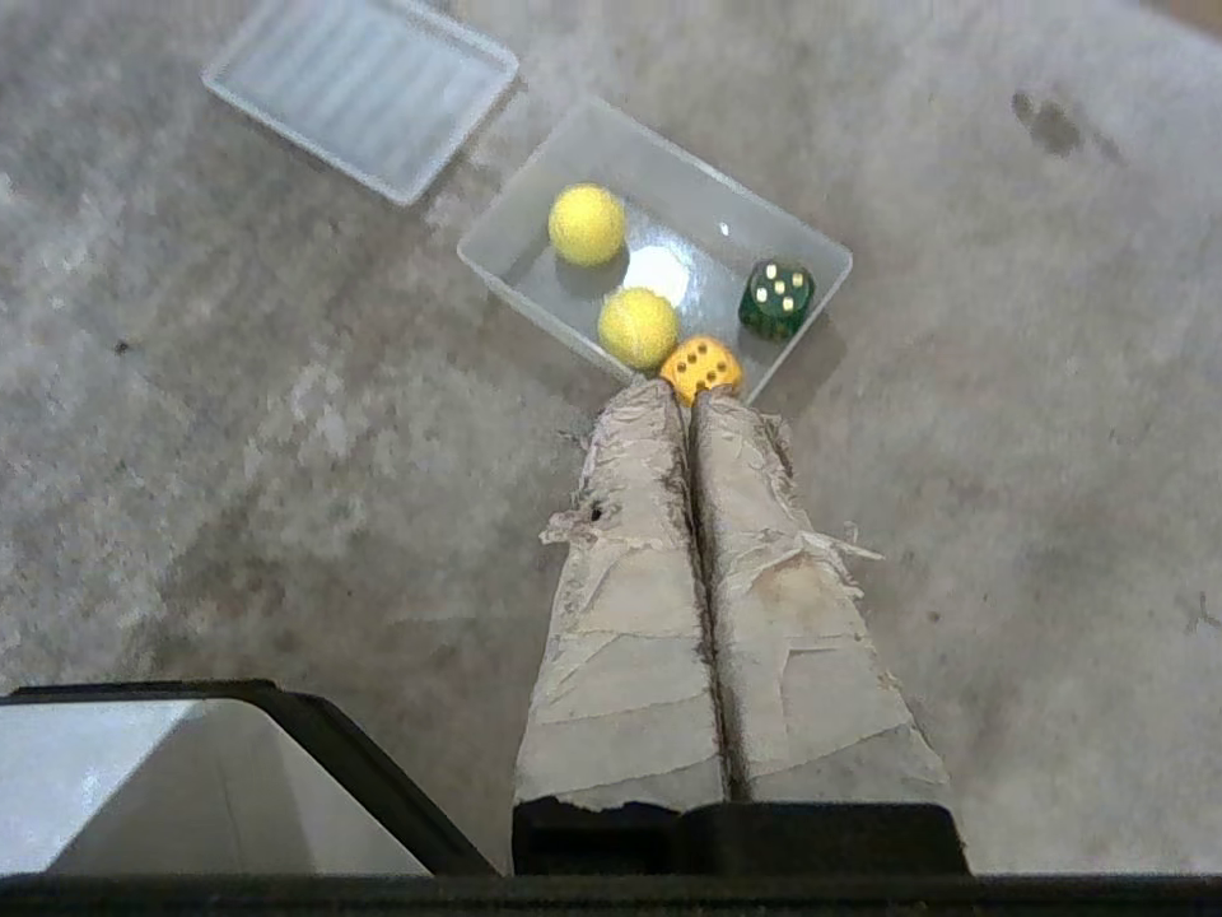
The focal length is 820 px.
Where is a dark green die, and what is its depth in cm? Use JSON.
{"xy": [777, 297], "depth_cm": 63.9}
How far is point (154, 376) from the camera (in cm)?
73.0
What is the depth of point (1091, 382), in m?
0.659
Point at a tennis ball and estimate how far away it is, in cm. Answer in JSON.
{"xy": [584, 218], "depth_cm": 66.7}
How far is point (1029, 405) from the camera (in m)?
0.658
